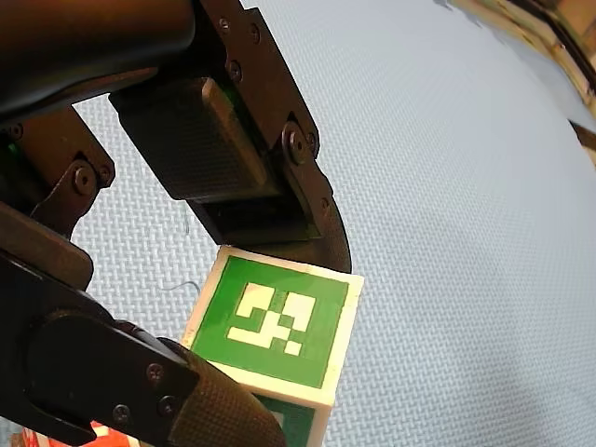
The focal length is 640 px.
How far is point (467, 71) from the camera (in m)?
0.55
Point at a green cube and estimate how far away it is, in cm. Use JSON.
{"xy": [272, 320], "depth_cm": 12.8}
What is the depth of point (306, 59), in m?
0.42
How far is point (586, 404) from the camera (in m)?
0.35
